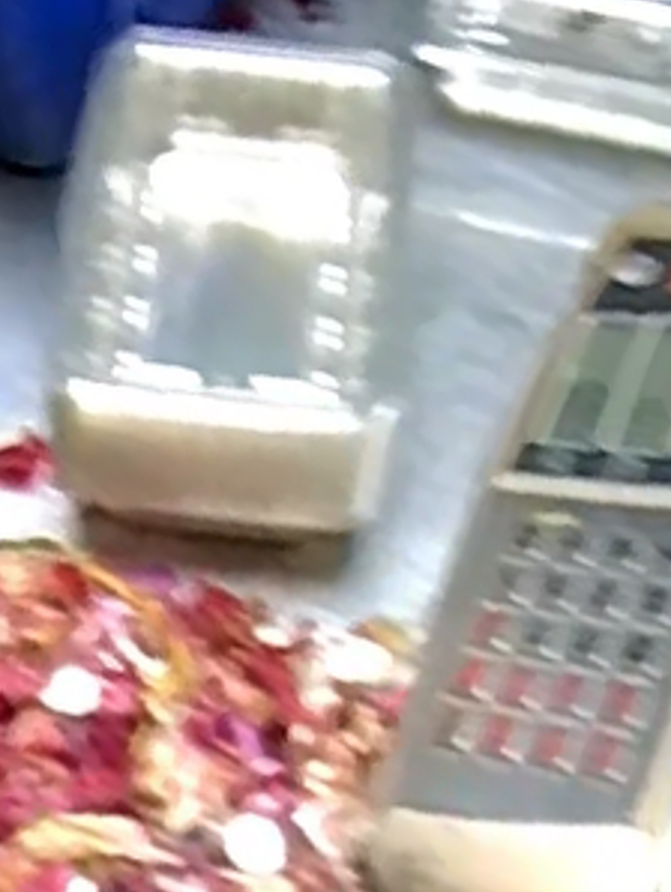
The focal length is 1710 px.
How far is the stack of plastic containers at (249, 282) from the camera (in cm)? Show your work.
Opposite edges: (227, 35), (227, 535)
Actual size ≈ 20.1 cm
Apparent size = 535 - 35 = 500 px
Depth = focal length · actual size / apparent size = 1710 · 20.1 / 500 = 68.7 cm
